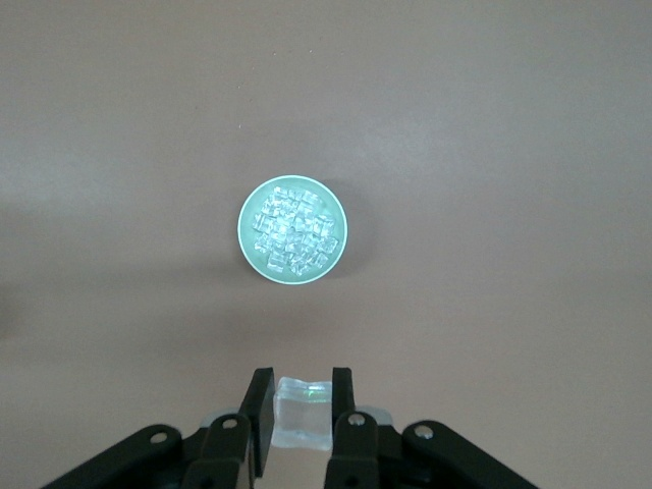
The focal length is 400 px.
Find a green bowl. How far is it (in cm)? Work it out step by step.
Location: (329, 206)
Edges: (237, 230), (346, 230)
Span in pixels = 346 - 237 = 109 px
Real span: about 13.5 cm
Depth = focal length * real span / span in pixels = 400 * 13.5 / 109 = 49.5 cm
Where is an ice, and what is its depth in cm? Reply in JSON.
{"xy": [302, 402], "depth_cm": 15.7}
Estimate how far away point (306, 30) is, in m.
0.50
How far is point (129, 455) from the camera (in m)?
0.10
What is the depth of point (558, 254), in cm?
53.5
